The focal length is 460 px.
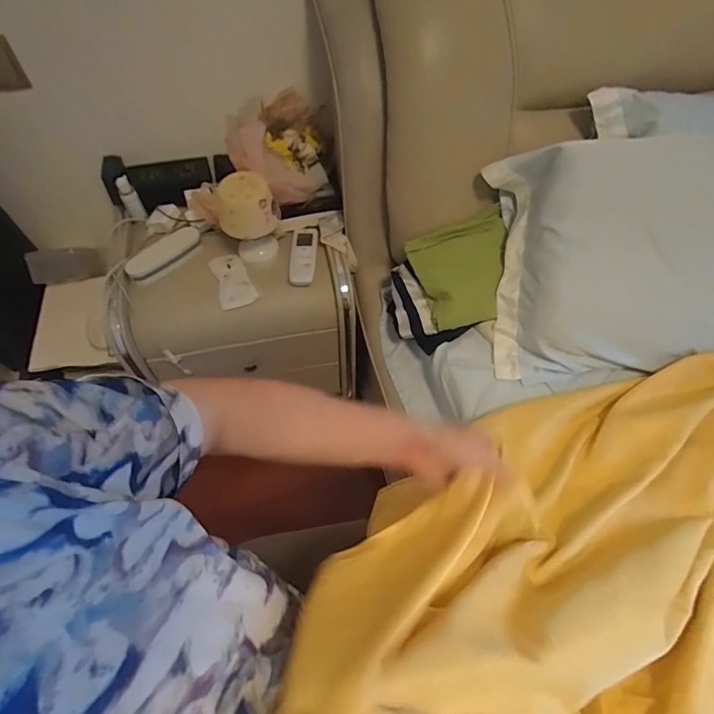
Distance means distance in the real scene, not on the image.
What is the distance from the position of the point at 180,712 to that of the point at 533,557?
1.331 feet

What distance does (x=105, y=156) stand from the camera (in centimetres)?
101.7

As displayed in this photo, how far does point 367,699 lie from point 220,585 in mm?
115

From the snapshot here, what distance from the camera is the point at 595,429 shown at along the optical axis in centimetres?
71.0

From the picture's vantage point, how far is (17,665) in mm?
186

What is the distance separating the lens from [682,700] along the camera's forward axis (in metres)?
0.51

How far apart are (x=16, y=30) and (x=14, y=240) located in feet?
1.55

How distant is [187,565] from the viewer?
0.965ft

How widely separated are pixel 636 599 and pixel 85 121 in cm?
117.5

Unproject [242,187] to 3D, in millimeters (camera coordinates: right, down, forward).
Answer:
(-216, -319, 859)

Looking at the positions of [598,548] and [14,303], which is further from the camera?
[14,303]

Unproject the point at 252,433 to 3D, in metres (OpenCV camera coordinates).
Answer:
(-0.098, 0.071, 0.425)

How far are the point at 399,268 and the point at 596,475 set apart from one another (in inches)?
19.49

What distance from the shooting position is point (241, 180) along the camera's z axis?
0.85 metres

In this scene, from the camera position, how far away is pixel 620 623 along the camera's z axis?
1.371ft

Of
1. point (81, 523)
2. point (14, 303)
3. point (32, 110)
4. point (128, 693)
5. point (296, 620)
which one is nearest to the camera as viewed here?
point (128, 693)

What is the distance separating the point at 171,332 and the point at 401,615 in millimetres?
769

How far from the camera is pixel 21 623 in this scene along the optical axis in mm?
201

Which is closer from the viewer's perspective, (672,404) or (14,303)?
(672,404)

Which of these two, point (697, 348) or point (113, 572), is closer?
point (113, 572)

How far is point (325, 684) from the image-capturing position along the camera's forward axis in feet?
0.87

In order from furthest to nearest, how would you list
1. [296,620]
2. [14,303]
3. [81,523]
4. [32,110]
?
[14,303], [32,110], [296,620], [81,523]

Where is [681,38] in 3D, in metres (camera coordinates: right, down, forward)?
(0.667, -0.655, 0.937)
